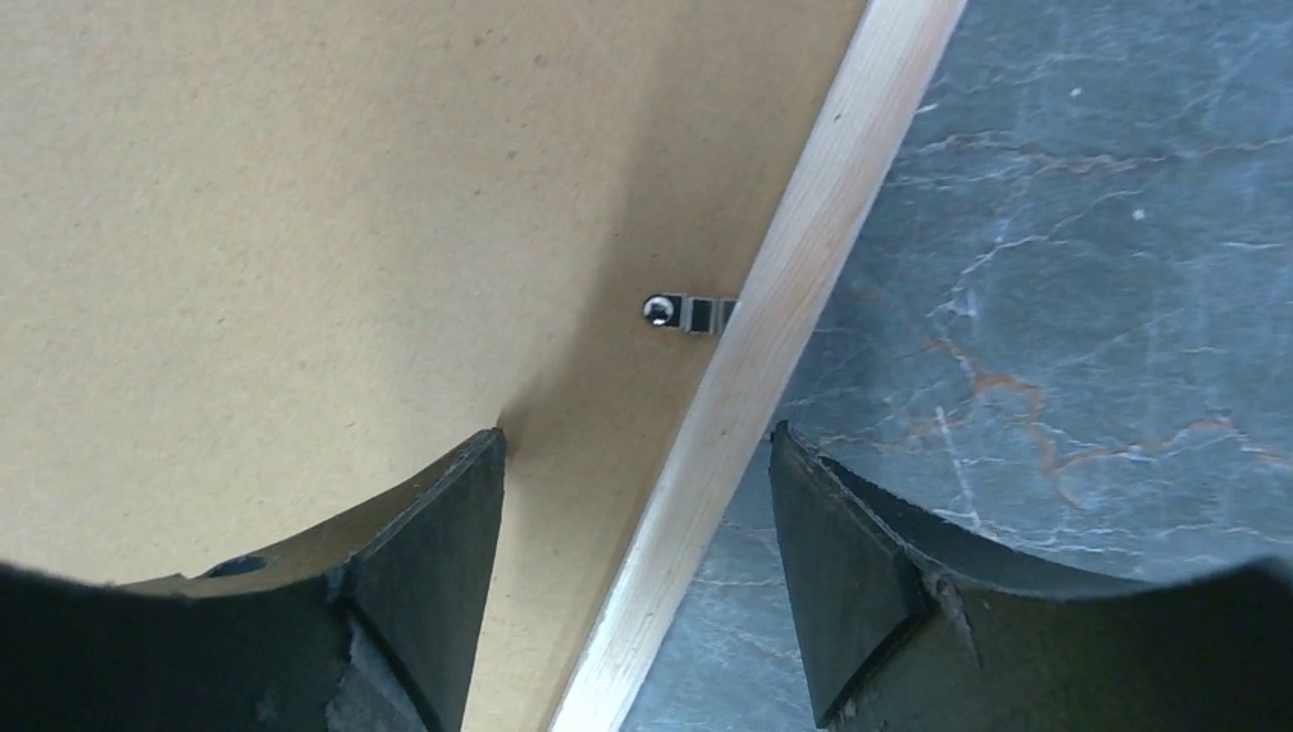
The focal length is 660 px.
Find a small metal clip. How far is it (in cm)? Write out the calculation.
Pixel: (688, 313)
Edge pixels: (642, 310), (730, 318)
Size in pixels = √((730 − 642)² + (318 − 310)²) = 88 px
Physical size ≈ 2.0 cm
Depth = focal length × physical size / size in pixels = 660 × 2.0 / 88 = 15.0 cm
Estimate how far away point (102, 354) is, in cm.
16.2
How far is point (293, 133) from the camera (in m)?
0.14
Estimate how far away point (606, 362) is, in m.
0.15
